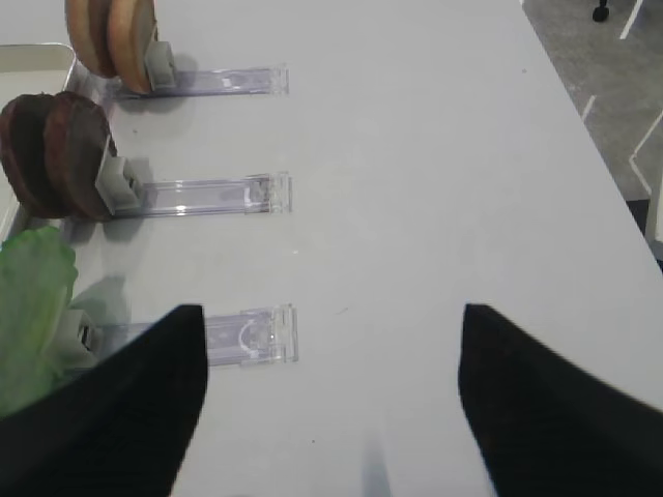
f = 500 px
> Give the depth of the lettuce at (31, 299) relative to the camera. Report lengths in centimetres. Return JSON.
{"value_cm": 26.9}
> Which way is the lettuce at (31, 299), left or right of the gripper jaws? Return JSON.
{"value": "left"}
